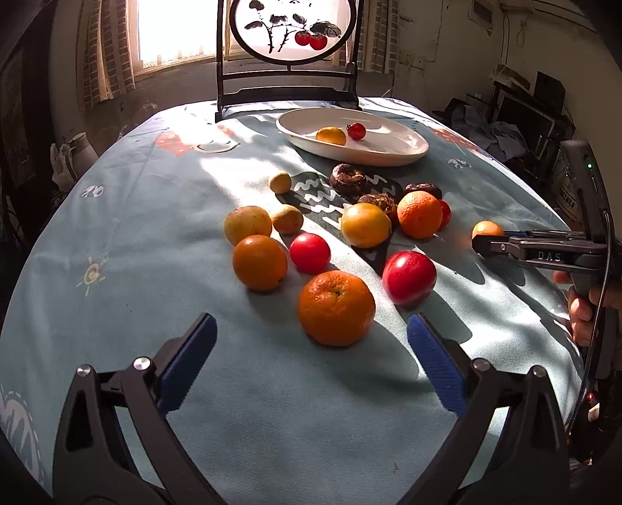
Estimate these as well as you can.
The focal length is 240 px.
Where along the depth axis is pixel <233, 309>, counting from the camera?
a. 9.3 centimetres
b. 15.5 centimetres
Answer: b.
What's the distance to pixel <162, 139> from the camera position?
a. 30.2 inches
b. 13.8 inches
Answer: b.
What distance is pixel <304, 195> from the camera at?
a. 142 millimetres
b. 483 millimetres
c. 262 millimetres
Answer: c.
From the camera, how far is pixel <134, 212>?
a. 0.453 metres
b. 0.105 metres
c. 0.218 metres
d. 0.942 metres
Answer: c.
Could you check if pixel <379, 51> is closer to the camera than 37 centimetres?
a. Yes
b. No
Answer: b.
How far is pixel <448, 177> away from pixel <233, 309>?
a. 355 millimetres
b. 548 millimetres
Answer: a.
